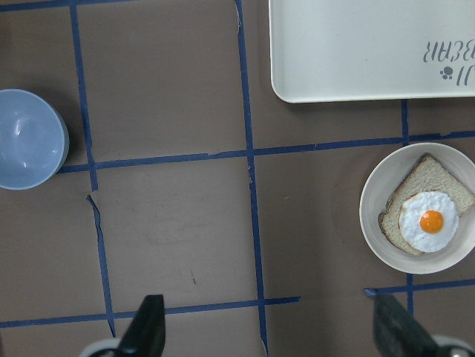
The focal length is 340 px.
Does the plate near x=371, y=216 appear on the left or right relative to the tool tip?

right

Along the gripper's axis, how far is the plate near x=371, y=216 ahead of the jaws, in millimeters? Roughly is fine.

366 millimetres

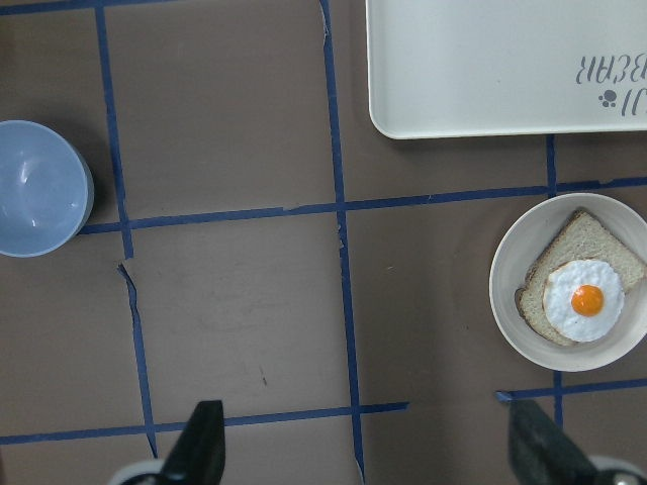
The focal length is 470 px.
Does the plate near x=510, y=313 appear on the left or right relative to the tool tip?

right

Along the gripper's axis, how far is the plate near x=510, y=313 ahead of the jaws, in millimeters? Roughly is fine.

364 millimetres

